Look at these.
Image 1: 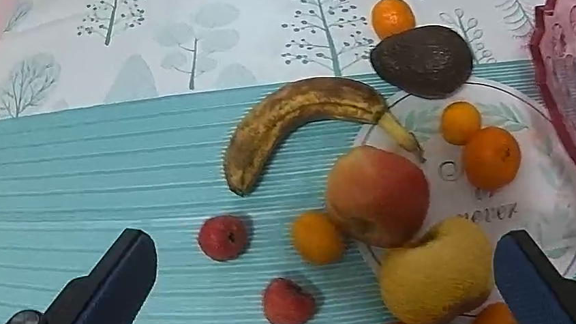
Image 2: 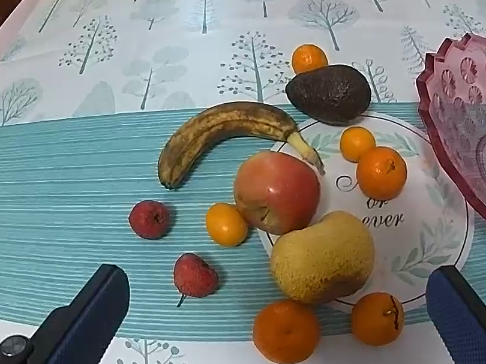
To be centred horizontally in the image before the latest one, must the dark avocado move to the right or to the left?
left

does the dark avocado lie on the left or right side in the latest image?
right

